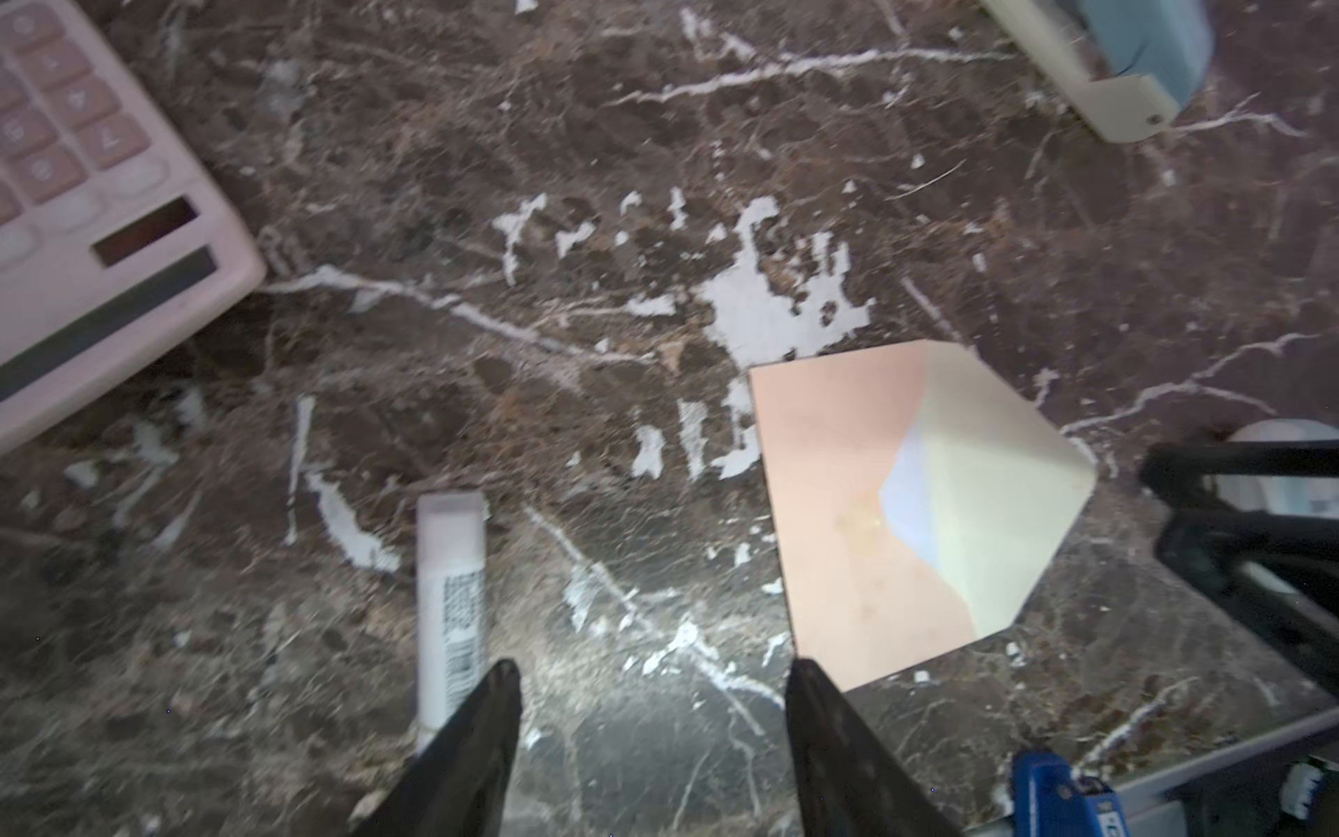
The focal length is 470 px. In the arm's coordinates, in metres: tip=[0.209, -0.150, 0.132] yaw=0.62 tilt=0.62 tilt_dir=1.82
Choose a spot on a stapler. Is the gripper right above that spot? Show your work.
Stapler: at (1123, 54)
Going straight down, the gripper lands at: (578, 567)
Offset right in the image ≈ 0.315 m
Offset up in the image ≈ 0.273 m
Image right, in the arm's axes = (cos(yaw), sin(yaw)) = (cos(0.62), sin(0.62)) = (0.814, 0.581)
Image up, in the arm's axes = (-sin(yaw), cos(yaw)) = (-0.581, 0.814)
Move = offset right × image right + offset up × image up = 0.315 × (0.814, 0.581) + 0.273 × (-0.581, 0.814) = (0.098, 0.405) m
Goal = tip + move = (0.209, -0.150) + (0.098, 0.405) = (0.307, 0.255) m
Distance to move = √(0.098² + 0.405²) = 0.417 m
Lined up (within 0.02 m)? 0.417 ≥ 0.02, so no
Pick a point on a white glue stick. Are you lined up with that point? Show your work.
White glue stick: at (453, 620)
Going straight down, the gripper lands at: (578, 567)
Offset right in the image ≈ -0.049 m
Offset up in the image ≈ -0.012 m
Image right, in the arm's axes = (cos(yaw), sin(yaw)) = (cos(0.62), sin(0.62)) = (0.814, 0.581)
Image up, in the arm's axes = (-sin(yaw), cos(yaw)) = (-0.581, 0.814)
Move = offset right × image right + offset up × image up = -0.049 × (0.814, 0.581) + (-0.012) × (-0.581, 0.814) = (-0.033, -0.038) m
Goal = tip + move = (0.209, -0.150) + (-0.033, -0.038) = (0.176, -0.188) m
Distance to move = √((-0.033)² + (-0.038)²) = 0.050 m
Lined up (within 0.02 m)? 0.050 ≥ 0.02, so no
